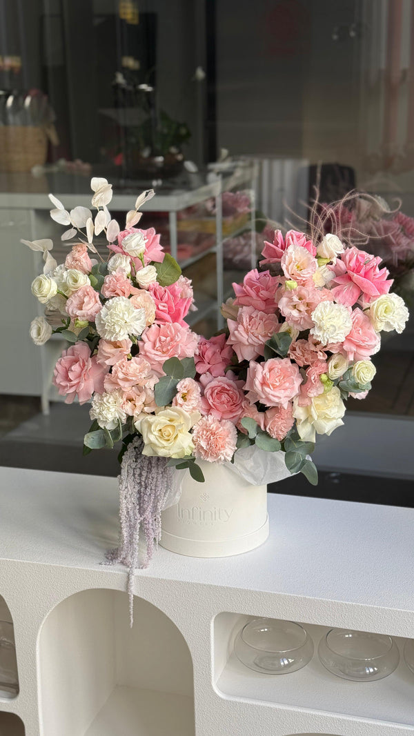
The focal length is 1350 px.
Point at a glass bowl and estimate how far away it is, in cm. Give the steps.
Location: (358, 654)
Edges: (318, 649), (399, 660)
Size in the image = √((399 − 318)² + (660 − 649)²) = 82 px
Actual size ≈ 13.8 cm
Distance = focal length × actual size ÷ size in the image = 1350 × 13.8 ÷ 82 = 227.2 cm
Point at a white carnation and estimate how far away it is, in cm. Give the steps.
Location: (119, 319)
Edges: (95, 323), (144, 316)
Size in the image = √((144 − 95)² + (323 − 316)²) = 49 px
Actual size ≈ 7.6 cm
Distance = focal length × actual size ÷ size in the image = 1350 × 7.6 ÷ 49 = 209.4 cm
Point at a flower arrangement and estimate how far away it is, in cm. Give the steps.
Location: (224, 372)
Edges: (32, 322), (374, 366)
Size in the image = √((374 − 32)² + (366 − 322)²) = 345 px
Actual size ≈ 53.8 cm
Distance = focal length × actual size ÷ size in the image = 1350 × 53.8 ÷ 345 = 210.5 cm
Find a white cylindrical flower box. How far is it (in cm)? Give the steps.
Location: (216, 515)
Edges: (162, 533), (265, 499)
Size in the image = √((265 − 162)² + (533 − 499)²) = 108 px
Actual size ≈ 18.1 cm
Distance = focal length × actual size ÷ size in the image = 1350 × 18.1 ÷ 108 = 226.3 cm
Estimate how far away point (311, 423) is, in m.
2.115
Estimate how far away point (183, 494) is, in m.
2.219
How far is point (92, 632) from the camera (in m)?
2.471
